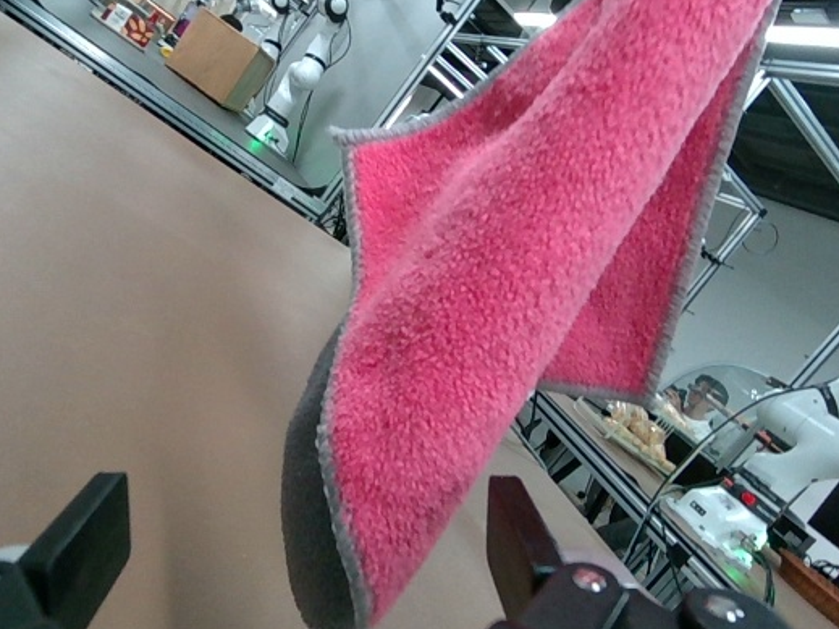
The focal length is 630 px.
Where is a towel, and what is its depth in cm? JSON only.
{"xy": [527, 222], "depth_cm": 13.4}
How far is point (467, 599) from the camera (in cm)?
45.9
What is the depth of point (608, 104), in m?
0.134
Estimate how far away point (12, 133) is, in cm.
68.0
